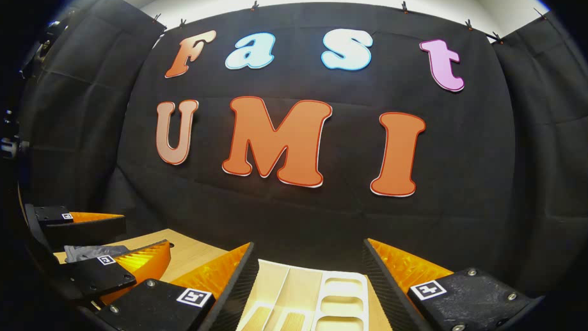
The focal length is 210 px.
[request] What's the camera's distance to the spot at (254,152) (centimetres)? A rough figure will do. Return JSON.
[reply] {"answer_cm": 70}
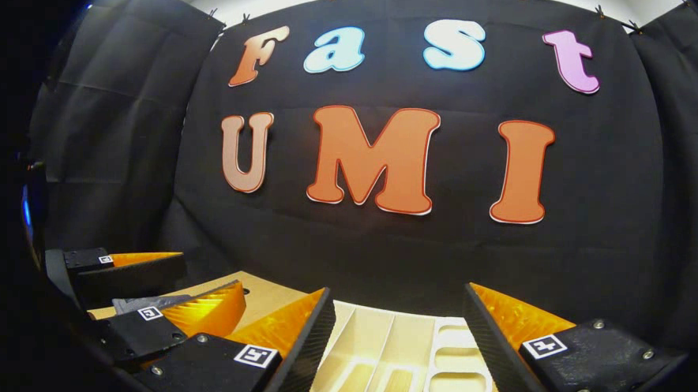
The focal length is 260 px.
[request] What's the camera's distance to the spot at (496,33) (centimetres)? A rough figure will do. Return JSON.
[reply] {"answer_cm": 50}
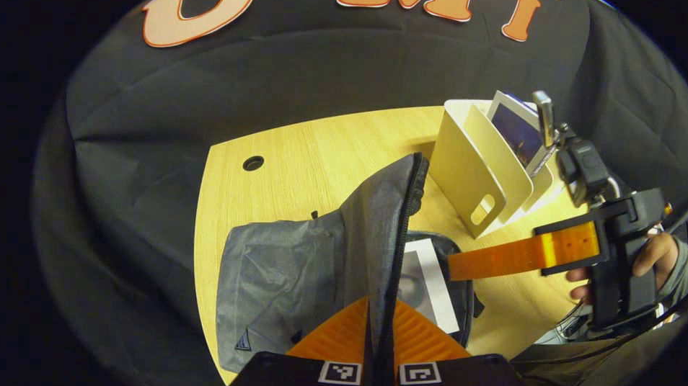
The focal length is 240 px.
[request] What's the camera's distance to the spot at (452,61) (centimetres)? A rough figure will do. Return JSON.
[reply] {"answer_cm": 54}
